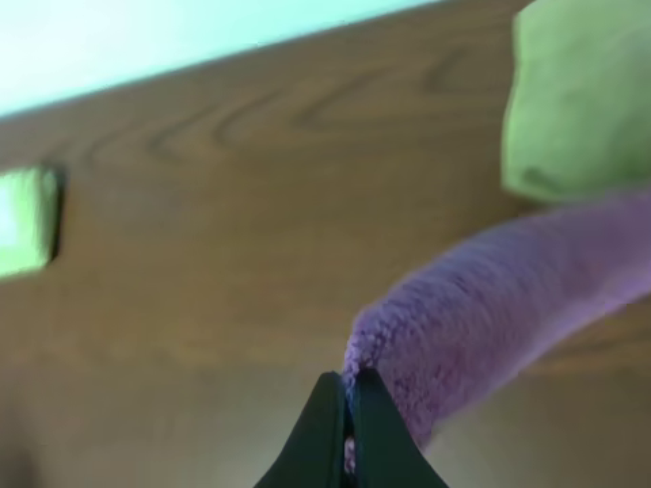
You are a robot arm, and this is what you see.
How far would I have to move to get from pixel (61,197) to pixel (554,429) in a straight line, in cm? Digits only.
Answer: 60.3
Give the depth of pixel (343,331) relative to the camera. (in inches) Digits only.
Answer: 15.0
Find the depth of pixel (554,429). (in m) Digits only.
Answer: 0.303
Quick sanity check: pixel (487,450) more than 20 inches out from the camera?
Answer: no
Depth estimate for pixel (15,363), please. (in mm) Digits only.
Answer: 532
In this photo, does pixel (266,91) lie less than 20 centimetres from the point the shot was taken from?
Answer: no
